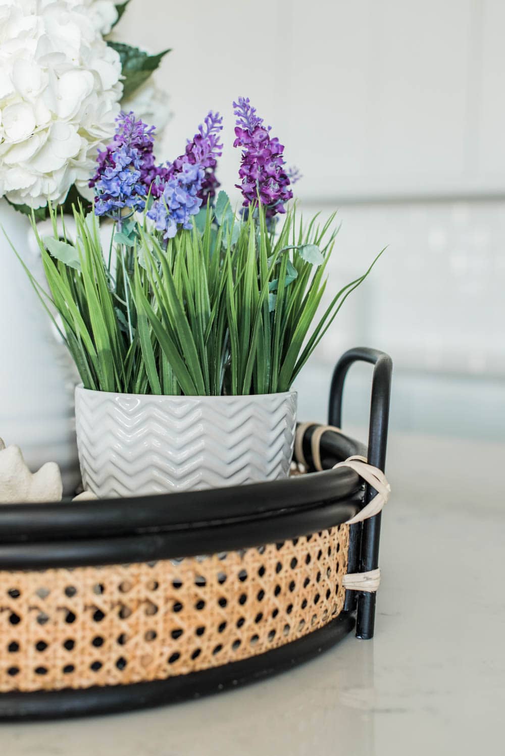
the depth at the purple flower spike seen at column 260, row 161 (inches)? Format: JSON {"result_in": 21}
the depth at the pot rim (inches)? Format: JSON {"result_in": 21}
the depth at the black metal rod (inches)? Format: JSON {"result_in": 21}
Which is greater in size, the purple flower spike seen at column 260, row 161 or the pot rim? Format: JSON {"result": "pot rim"}
What's your best estimate of how long the black metal rod is (inches)? Format: JSON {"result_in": 6}
